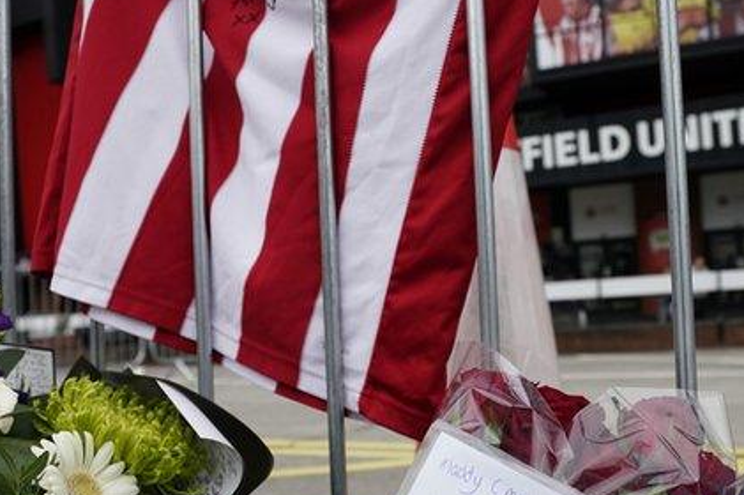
<question>Can you tell how far the vertical metal bar seen at x=4, y=16 is from the camera?
A. 1878 millimeters
B. 1182 millimeters</question>
<answer>B.</answer>
<question>How much length does the green chrysanthemum seen at x=131, y=434 have?
A. 94 millimeters
B. 148 millimeters</question>
<answer>A.</answer>
<question>What depth does the camera see the green chrysanthemum seen at x=131, y=434 at?
A. 735 millimeters
B. 510 millimeters</question>
<answer>A.</answer>
<question>Distance, the green chrysanthemum seen at x=131, y=434 to the vertical metal bar seen at x=4, y=16?
A. 866 millimeters
B. 571 millimeters</question>
<answer>B.</answer>
